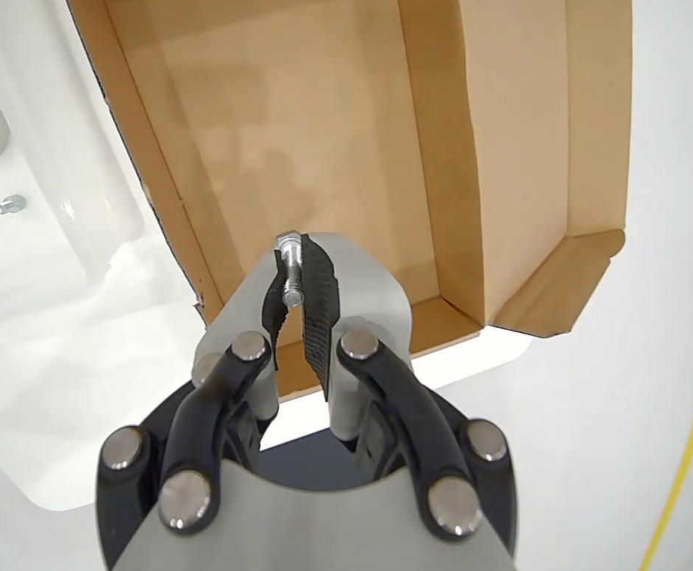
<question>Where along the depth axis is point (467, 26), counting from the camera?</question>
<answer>About 21.0 cm</answer>
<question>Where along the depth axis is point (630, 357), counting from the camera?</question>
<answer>About 155.5 cm</answer>
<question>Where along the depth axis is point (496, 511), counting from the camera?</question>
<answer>About 6.6 cm</answer>
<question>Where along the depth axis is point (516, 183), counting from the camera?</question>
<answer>About 29.6 cm</answer>
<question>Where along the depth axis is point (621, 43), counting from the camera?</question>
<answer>About 32.6 cm</answer>
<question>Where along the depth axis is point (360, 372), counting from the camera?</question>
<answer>About 8.4 cm</answer>
